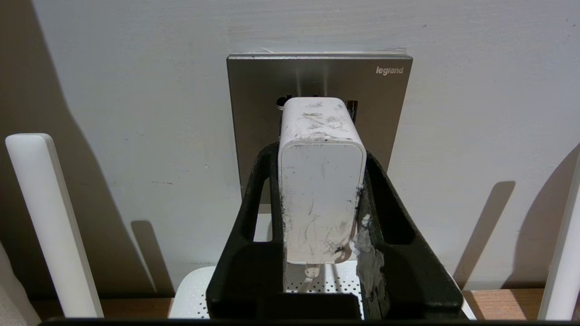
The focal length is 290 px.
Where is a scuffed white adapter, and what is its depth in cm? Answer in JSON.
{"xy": [321, 185], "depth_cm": 11.2}
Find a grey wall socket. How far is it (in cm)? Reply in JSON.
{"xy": [385, 104], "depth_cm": 15.2}
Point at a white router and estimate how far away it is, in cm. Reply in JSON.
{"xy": [195, 294], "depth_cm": 21.7}
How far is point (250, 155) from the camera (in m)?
0.167
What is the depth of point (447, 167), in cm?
18.8
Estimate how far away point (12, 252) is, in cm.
22.8
